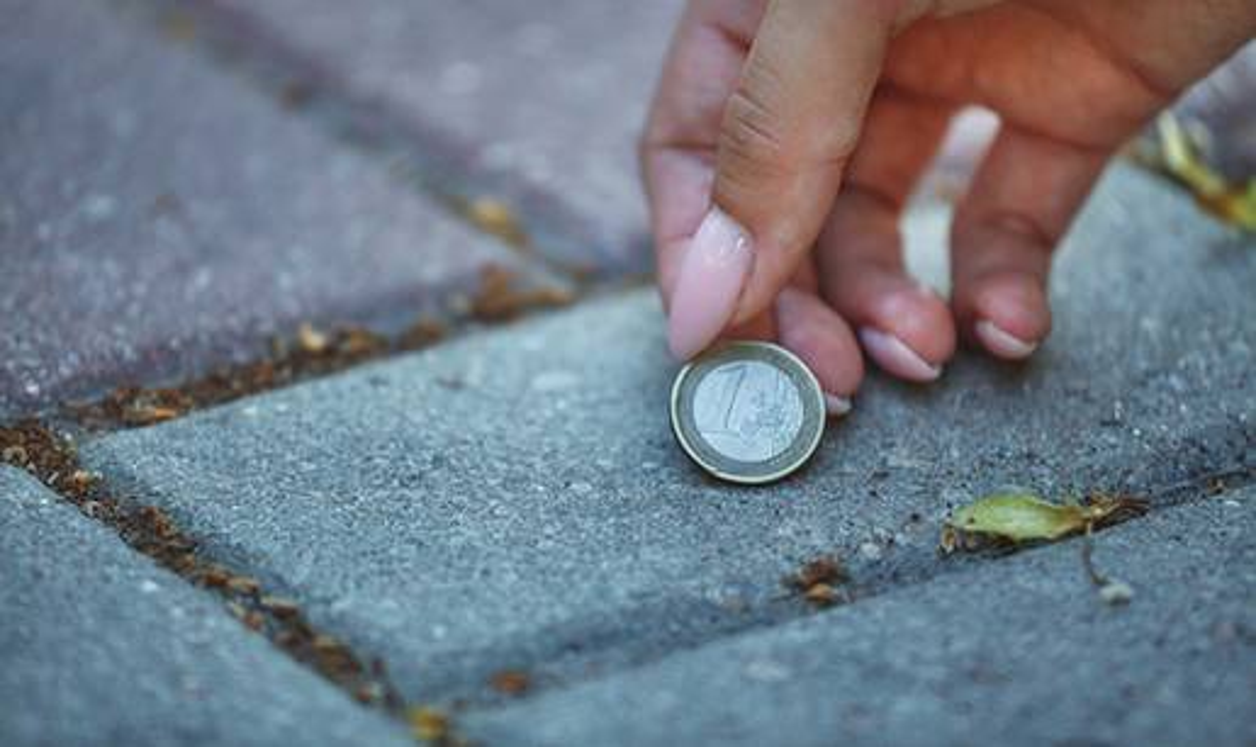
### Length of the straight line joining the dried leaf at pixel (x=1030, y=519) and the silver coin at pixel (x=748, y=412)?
4.7 centimetres

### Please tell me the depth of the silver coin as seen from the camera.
37.4 centimetres

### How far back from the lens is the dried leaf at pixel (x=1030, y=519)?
35.3 centimetres

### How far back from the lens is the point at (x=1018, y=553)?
34.9 centimetres

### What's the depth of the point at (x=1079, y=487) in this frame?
36.8 centimetres

